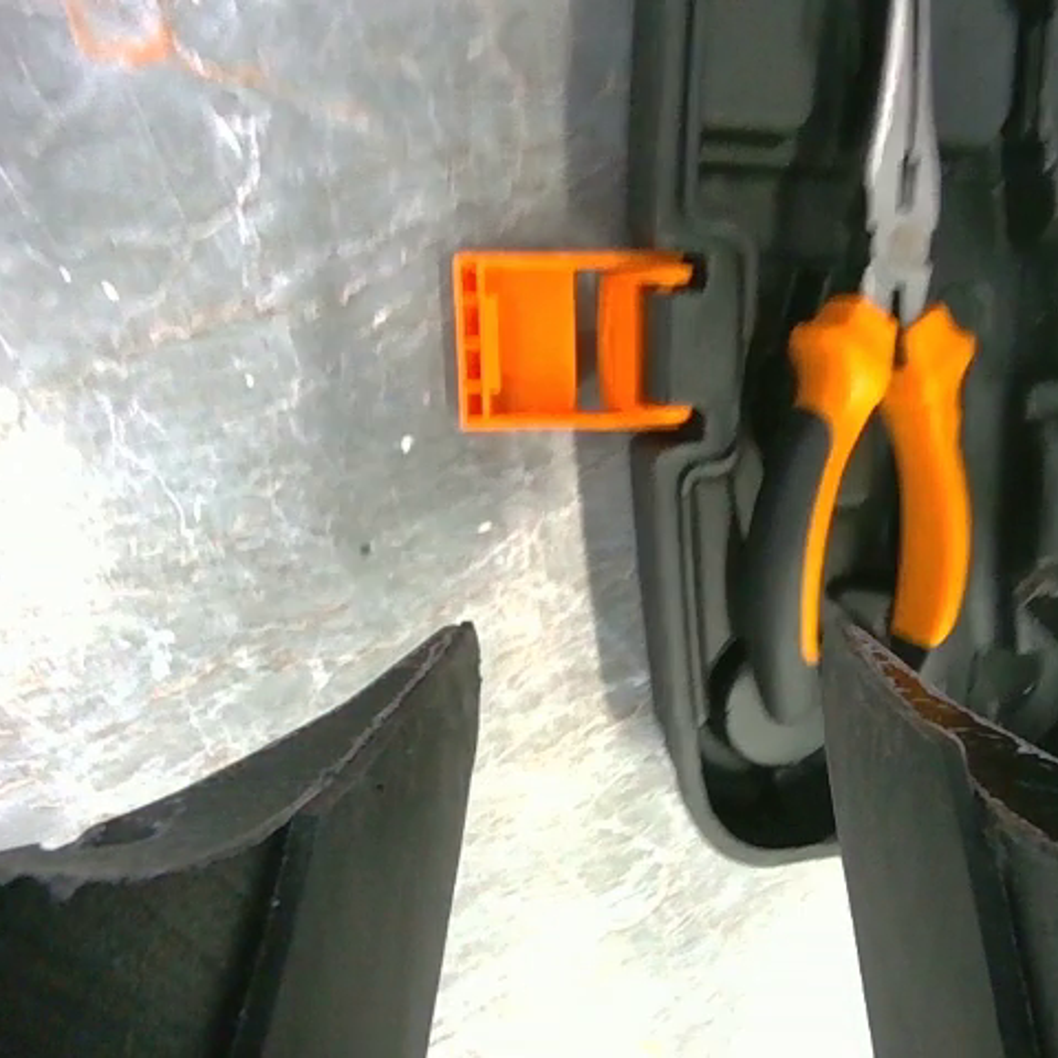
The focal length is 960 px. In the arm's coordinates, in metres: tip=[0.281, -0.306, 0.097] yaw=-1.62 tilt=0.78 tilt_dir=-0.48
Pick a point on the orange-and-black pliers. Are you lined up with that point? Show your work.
Orange-and-black pliers: pixel (884, 351)
Where the gripper would land if lowered straight down: (521, 551)
Gap right in the image ≈ 0.069 m
Gap up in the image ≈ 0.045 m
Image right, in the arm's axes = (cos(yaw), sin(yaw)) = (cos(-1.62), sin(-1.62)) = (-0.049, -0.999)
Image up, in the arm's axes = (-sin(yaw), cos(yaw)) = (0.999, -0.049)
Move = gap right · image right + gap up · image up = 0.069 · (-0.049, -0.999) + 0.045 · (0.999, -0.049) = (0.042, -0.071) m
New position = tip + move = (0.281, -0.306) + (0.042, -0.071) = (0.323, -0.377) m
Distance to move = √(0.042² + (-0.071)²) = 0.082 m
Lined up (within 0.02 m)? 0.082 ≥ 0.02, so no
